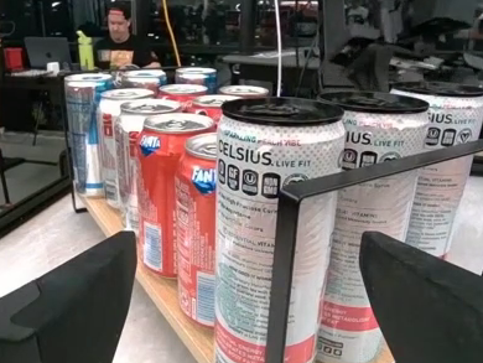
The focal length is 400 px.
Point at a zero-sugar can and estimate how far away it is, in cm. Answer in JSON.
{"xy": [196, 177], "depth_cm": 22.9}
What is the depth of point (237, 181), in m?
0.171
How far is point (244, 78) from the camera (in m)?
1.107
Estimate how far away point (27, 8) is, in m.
2.777
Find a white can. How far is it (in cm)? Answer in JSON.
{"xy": [457, 103], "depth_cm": 23.1}
